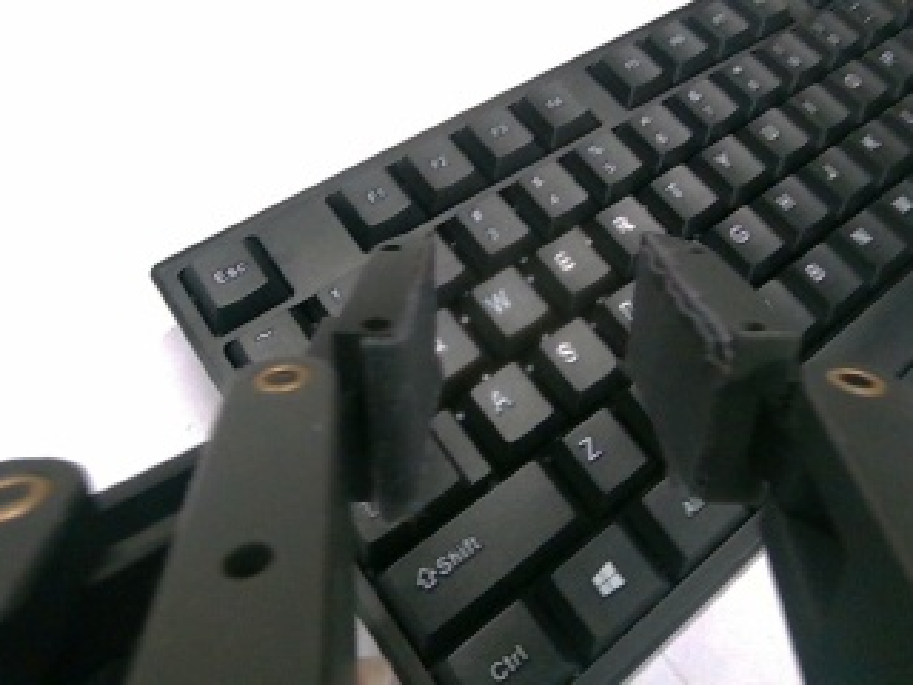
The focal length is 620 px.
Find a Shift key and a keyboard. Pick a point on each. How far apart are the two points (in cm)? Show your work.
Shift key: pixel (449, 580), depth ≈ 11.3 cm
Keyboard: pixel (848, 138), depth ≈ 17.3 cm
Gap in the image plane ≈ 14.9 cm
Depth gap = 17.3 - 11.3 = 6.0 cm
Straight-line distance = sqrt(gap in the image plane^2 + depth gap^2) = sqrt(14.9^2 + 6.0^2) = 16.1 cm
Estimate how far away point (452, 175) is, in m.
0.15
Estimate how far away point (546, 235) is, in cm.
15.2
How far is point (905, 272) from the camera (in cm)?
15.9
